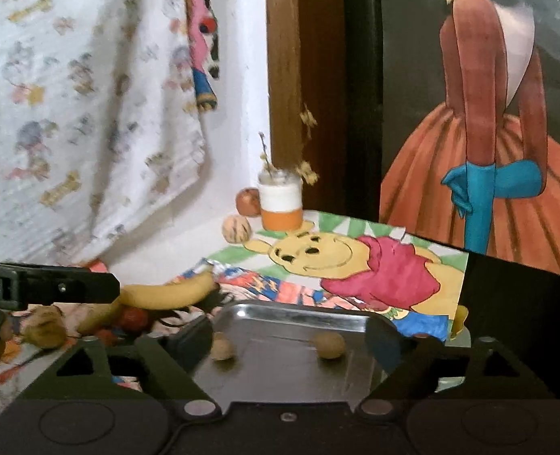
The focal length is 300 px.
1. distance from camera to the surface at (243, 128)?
About 67 cm
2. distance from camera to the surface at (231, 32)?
About 56 cm
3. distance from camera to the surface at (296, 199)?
About 56 cm
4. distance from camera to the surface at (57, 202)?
About 35 cm
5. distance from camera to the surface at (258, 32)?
About 57 cm
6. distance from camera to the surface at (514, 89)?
About 46 cm
